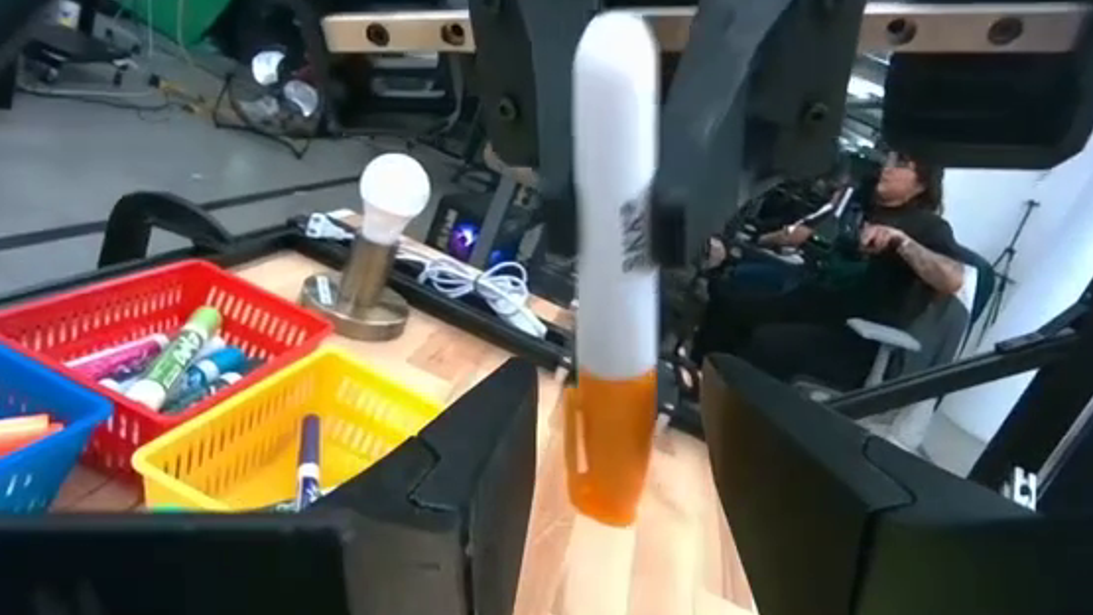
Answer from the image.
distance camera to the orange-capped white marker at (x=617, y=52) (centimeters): 8.0
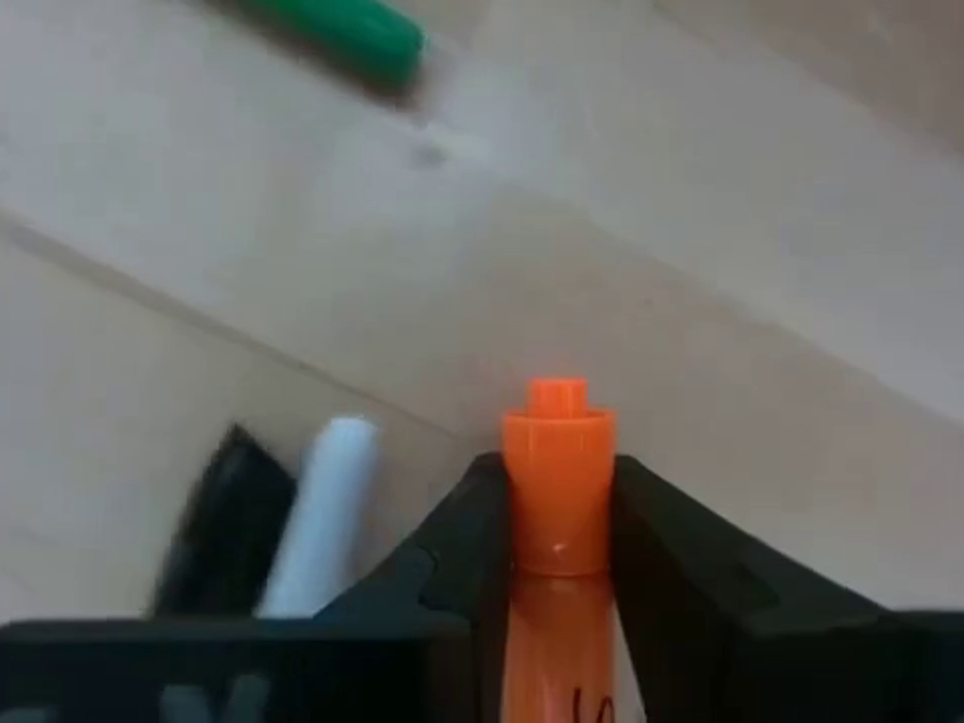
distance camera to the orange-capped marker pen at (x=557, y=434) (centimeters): 9.4
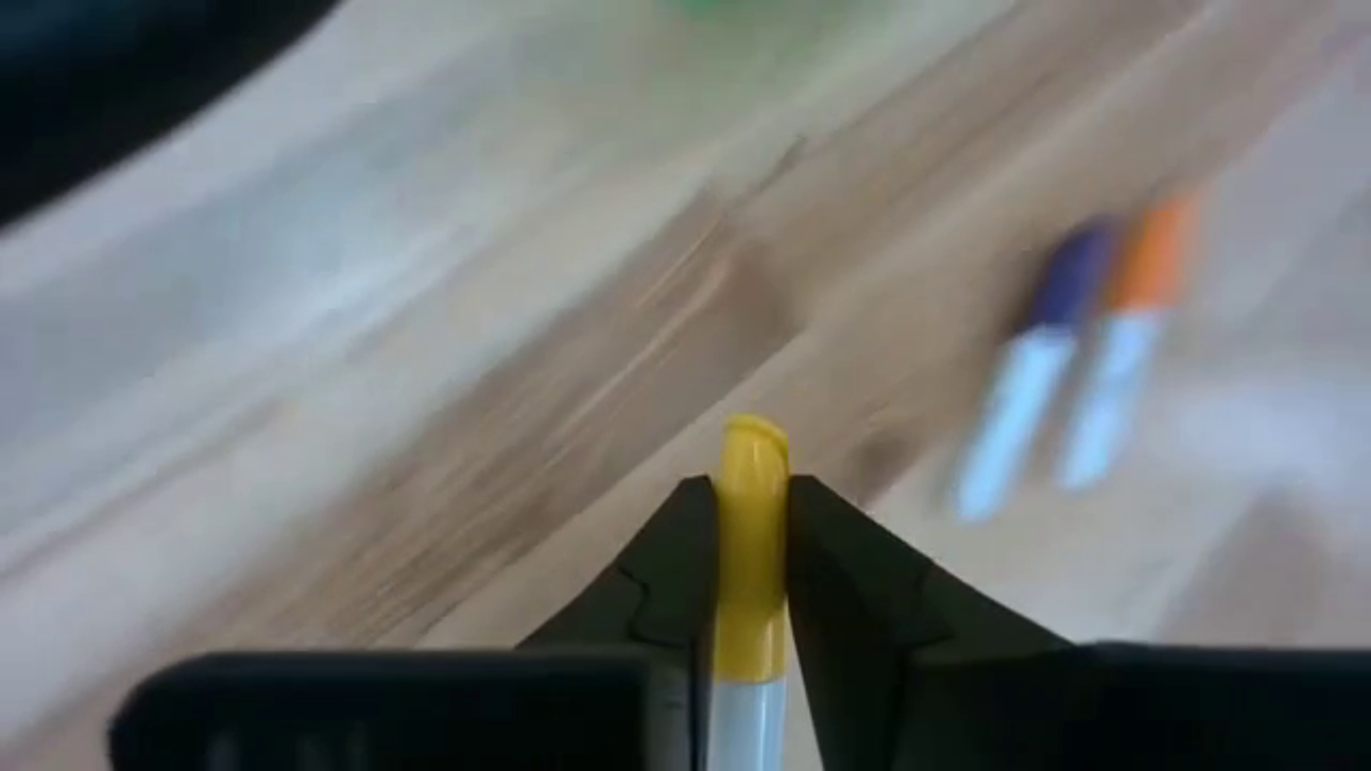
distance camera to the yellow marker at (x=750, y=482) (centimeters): 9.9
